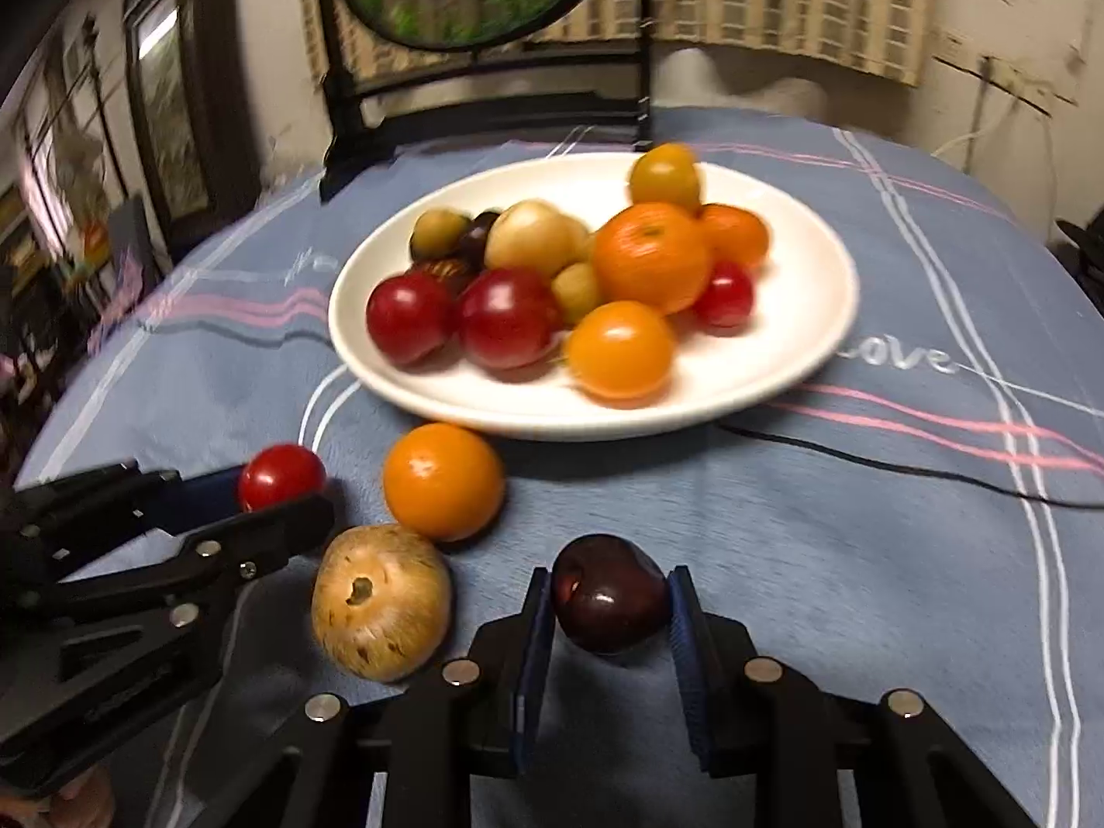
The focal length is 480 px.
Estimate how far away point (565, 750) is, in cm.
11.0
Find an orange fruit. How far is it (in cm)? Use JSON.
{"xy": [441, 474], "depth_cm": 13.0}
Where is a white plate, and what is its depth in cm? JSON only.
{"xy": [807, 289], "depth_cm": 20.6}
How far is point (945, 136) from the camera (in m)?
0.685
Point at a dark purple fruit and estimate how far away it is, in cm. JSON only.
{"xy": [609, 593], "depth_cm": 10.3}
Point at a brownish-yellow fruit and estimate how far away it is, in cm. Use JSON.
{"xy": [381, 604], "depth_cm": 11.0}
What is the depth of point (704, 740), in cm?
6.7
